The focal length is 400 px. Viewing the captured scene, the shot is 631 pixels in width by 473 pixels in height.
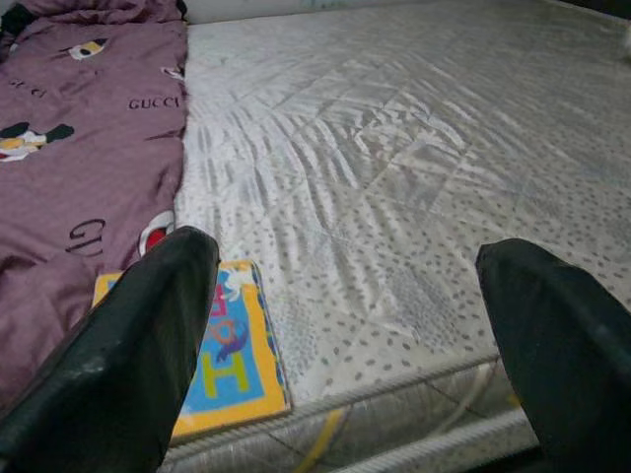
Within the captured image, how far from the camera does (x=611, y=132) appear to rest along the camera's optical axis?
2.267 ft

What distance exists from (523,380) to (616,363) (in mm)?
27

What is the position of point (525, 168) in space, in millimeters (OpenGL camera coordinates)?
(317, 98, -608)

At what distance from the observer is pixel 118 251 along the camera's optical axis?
0.462m

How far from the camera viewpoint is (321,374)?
367mm

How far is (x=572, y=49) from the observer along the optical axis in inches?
40.35

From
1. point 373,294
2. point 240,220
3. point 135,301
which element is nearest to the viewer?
point 135,301

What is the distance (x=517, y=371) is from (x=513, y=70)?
101.6 centimetres

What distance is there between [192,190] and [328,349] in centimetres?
33.5

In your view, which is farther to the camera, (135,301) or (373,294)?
(373,294)

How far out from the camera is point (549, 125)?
0.713 m

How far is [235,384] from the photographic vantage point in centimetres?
34.7

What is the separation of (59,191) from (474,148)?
2.110 feet

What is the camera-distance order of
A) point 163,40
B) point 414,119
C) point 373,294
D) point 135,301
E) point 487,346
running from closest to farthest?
point 135,301
point 487,346
point 373,294
point 414,119
point 163,40

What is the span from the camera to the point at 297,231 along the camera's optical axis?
20.38 inches

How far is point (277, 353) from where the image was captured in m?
0.379

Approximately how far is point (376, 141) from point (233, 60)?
0.541 m

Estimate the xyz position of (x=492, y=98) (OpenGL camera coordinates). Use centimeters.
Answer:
(35.4, 27.2, -80.4)

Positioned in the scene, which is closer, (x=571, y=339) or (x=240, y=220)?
(x=571, y=339)

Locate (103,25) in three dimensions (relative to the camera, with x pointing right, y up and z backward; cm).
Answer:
(-61.9, 60.3, -115.2)

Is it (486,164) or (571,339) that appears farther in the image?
(486,164)

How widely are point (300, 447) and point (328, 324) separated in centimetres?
11.6

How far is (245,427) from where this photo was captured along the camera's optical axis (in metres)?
0.328
